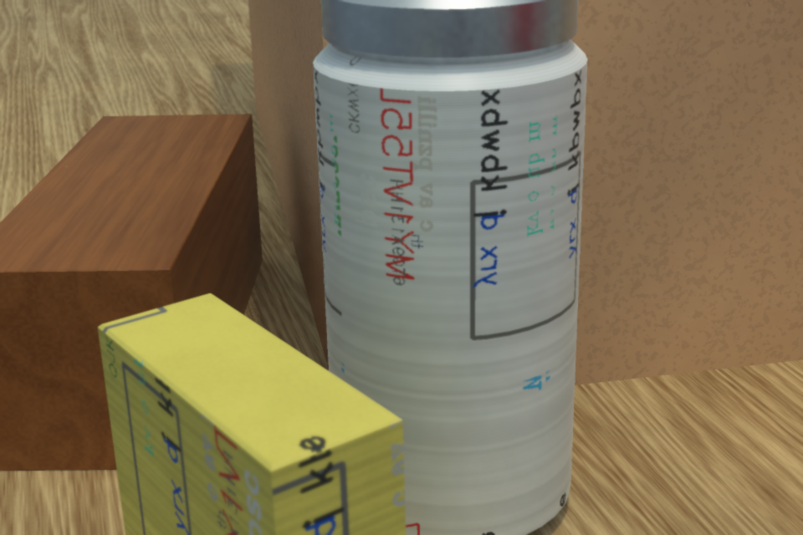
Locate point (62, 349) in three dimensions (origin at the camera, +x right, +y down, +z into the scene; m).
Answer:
(-0.101, 0.024, 0.346)

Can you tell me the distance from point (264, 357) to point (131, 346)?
29 millimetres

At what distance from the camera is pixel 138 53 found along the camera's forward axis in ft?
3.077

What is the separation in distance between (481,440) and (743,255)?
147 mm

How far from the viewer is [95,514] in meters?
0.340

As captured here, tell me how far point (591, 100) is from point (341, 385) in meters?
0.175

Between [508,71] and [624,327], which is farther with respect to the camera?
[624,327]

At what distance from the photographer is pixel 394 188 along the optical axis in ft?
0.906

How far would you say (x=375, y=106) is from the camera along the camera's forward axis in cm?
27.1

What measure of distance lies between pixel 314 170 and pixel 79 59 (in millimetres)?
579

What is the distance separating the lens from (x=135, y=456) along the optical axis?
25.9cm

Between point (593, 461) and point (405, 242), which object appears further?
point (593, 461)

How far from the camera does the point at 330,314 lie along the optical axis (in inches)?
12.21

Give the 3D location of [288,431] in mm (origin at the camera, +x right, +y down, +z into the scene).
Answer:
(-20, 30, 212)

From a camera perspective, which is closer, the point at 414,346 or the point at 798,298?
the point at 414,346

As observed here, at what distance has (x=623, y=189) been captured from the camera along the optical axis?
0.382 meters

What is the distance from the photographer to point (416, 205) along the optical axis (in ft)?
0.904
